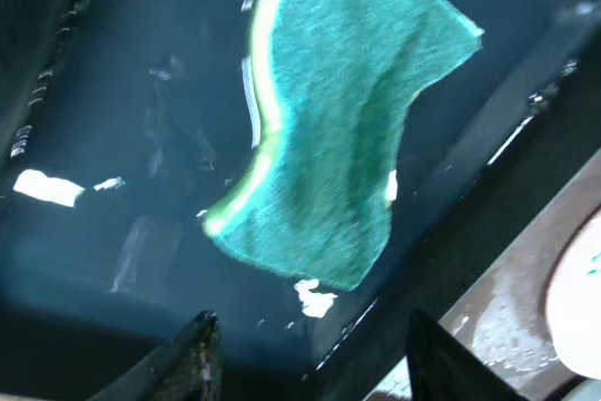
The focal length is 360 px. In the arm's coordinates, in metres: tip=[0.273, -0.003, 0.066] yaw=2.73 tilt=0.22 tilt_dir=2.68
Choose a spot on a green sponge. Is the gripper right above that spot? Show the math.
Green sponge: pixel (350, 55)
Spot straight below the gripper: (285, 235)
Offset right in the picture: about 0.021 m
Offset up in the picture: about 0.064 m
Picture right, in the arm's axes = (cos(yaw), sin(yaw)) = (cos(2.73), sin(2.73)) = (-0.916, 0.400)
Picture up, in the arm's axes = (-sin(yaw), cos(yaw)) = (-0.400, -0.916)
Move = offset right * picture right + offset up * picture up = 0.021 * (-0.916, 0.400) + 0.064 * (-0.400, -0.916) = (-0.045, -0.050) m
Target = tip + move = (0.273, -0.003) + (-0.045, -0.050) = (0.228, -0.053) m
Distance to move = sqrt((-0.045)^2 + (-0.050)^2) = 0.067 m
Lined up (within 0.02 m)? 0.067 >= 0.02, so no
